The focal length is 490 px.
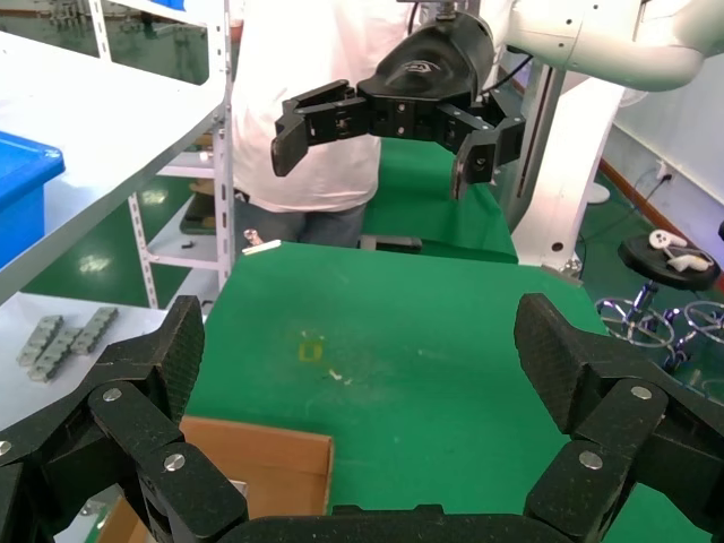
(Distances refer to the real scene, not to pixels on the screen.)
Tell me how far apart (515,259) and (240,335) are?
3.092 feet

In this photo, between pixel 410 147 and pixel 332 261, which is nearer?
pixel 332 261

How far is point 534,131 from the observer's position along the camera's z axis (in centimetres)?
184.8

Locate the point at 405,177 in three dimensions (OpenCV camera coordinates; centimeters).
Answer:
(11.4, -25.5, 135.0)

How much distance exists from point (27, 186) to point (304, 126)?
187 mm

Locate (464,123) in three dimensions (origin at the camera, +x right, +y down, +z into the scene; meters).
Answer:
(0.061, -0.089, 0.302)

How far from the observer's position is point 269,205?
0.961 m

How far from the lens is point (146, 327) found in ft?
2.794

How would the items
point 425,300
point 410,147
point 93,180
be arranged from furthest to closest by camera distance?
point 410,147 → point 425,300 → point 93,180

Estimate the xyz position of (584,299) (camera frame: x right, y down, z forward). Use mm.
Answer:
(371, 47, 855)

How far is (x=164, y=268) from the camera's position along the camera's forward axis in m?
2.075

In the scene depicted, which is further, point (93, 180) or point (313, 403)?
point (313, 403)

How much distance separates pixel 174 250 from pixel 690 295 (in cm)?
235.0

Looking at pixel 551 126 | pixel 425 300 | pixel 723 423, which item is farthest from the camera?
pixel 551 126

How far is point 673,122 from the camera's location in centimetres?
298.5

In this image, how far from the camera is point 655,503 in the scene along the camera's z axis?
541mm

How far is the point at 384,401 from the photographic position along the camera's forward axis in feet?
2.041

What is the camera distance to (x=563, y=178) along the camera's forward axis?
6.120ft

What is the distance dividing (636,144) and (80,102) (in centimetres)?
353.5

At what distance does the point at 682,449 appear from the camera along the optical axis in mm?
102

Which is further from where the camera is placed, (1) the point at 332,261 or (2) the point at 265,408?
(1) the point at 332,261

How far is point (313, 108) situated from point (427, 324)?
495 mm

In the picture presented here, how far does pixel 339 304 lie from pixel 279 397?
212mm
